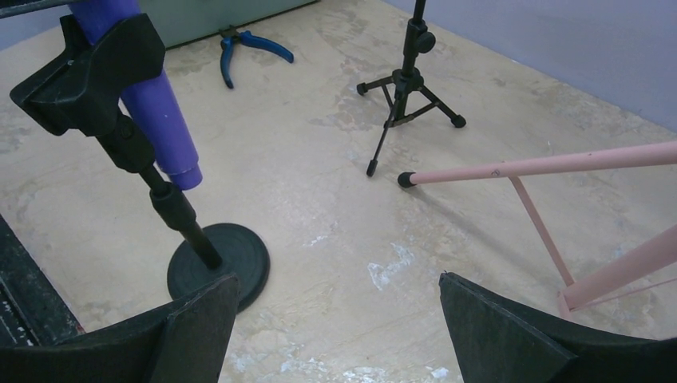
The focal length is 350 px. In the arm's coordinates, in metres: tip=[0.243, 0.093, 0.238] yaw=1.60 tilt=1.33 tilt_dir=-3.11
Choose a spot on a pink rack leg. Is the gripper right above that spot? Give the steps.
Pink rack leg: at (652, 255)
Going straight down, the gripper lands at: (344, 364)
Offset right in the image ≈ 0.210 m
Offset up in the image ≈ 0.043 m
Image right, in the arm's axes = (cos(yaw), sin(yaw)) = (cos(1.60), sin(1.60)) = (-0.029, 1.000)
Image up, in the arm's axes = (-sin(yaw), cos(yaw)) = (-1.000, -0.029)
Move = offset right × image right + offset up × image up = 0.210 × (-0.029, 1.000) + 0.043 × (-1.000, -0.029) = (-0.049, 0.209) m
New position = tip + move = (0.243, 0.093) + (-0.049, 0.209) = (0.194, 0.302) m
Length of the move = √((-0.049)² + 0.209²) = 0.215 m
Lined up (within 0.02 m)? 0.215 ≥ 0.02, so no
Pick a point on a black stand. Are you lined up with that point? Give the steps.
Black stand: at (405, 77)
Going straight down, the gripper lands at: (344, 364)
Offset right in the image ≈ 0.077 m
Offset up in the image ≈ 0.303 m
Image right, in the arm's axes = (cos(yaw), sin(yaw)) = (cos(1.60), sin(1.60)) = (-0.029, 1.000)
Image up, in the arm's axes = (-sin(yaw), cos(yaw)) = (-1.000, -0.029)
Move = offset right × image right + offset up × image up = 0.077 × (-0.029, 1.000) + 0.303 × (-1.000, -0.029) = (-0.305, 0.068) m
New position = tip + move = (0.243, 0.093) + (-0.305, 0.068) = (-0.062, 0.161) m
Length of the move = √((-0.305)² + 0.068²) = 0.312 m
Lined up (within 0.02 m)? 0.312 ≥ 0.02, so no
